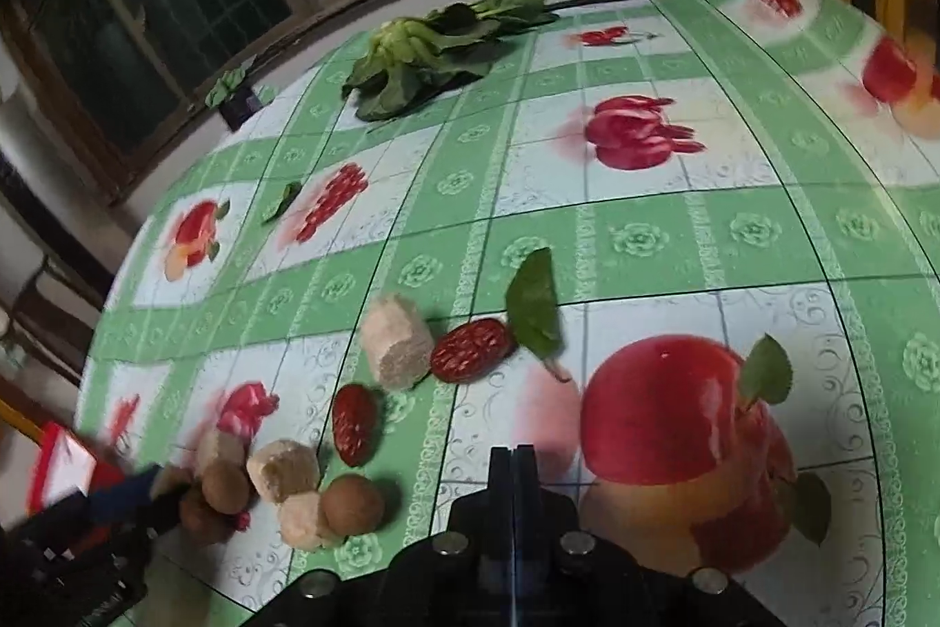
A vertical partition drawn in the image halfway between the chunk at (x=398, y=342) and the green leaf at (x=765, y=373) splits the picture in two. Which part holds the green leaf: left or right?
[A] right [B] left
[A]
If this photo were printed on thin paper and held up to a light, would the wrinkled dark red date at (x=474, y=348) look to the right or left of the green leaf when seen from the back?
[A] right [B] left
[A]
